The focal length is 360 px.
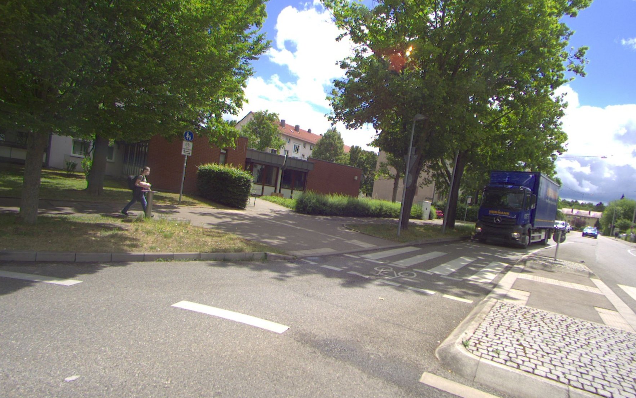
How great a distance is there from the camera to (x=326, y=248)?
34.7ft

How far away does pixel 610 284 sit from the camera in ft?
32.7

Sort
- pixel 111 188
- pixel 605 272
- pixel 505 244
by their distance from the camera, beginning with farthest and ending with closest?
pixel 505 244 → pixel 111 188 → pixel 605 272

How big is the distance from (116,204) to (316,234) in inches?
274

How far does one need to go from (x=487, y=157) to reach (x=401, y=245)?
12.2m

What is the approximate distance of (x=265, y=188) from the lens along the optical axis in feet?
89.8

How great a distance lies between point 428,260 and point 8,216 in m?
10.8

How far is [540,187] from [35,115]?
2106 cm

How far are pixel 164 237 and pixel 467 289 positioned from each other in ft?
22.5

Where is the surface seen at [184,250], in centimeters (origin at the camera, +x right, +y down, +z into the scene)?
(-266, 99, 717)

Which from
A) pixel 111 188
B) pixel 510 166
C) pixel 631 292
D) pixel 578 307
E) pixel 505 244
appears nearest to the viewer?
pixel 578 307

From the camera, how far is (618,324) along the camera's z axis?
589 centimetres

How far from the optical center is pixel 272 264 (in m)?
7.70

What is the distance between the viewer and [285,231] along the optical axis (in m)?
12.4

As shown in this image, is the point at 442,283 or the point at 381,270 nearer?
the point at 442,283

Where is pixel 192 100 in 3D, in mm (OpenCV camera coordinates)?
(-2472, -1867, 7187)

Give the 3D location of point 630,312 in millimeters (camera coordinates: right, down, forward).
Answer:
(6283, 2191, 6892)

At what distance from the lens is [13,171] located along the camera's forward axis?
68.3ft

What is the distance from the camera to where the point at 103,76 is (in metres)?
6.02

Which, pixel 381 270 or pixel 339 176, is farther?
pixel 339 176

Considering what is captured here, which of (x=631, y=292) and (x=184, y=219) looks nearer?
(x=631, y=292)

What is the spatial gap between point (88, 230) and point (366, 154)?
233 feet

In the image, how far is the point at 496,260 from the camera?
1243 centimetres
